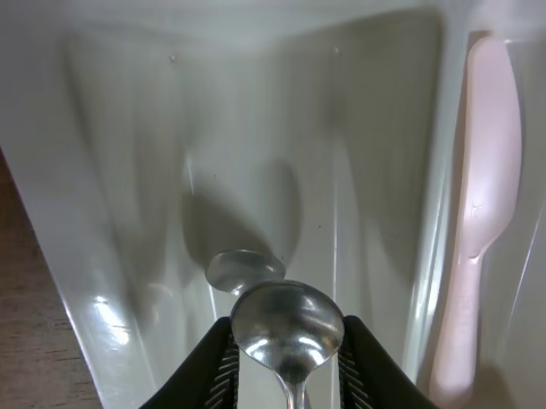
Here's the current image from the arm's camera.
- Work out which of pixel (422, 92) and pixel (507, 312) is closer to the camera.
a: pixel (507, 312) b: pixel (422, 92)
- b
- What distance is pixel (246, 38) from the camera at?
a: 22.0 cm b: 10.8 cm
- b
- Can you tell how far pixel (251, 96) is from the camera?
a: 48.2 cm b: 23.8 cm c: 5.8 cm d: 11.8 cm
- d
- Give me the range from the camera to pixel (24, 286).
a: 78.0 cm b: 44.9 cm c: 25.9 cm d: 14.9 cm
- d
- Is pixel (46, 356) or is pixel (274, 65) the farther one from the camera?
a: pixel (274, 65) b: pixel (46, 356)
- b
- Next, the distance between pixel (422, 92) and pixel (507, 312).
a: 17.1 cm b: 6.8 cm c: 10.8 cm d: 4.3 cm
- c
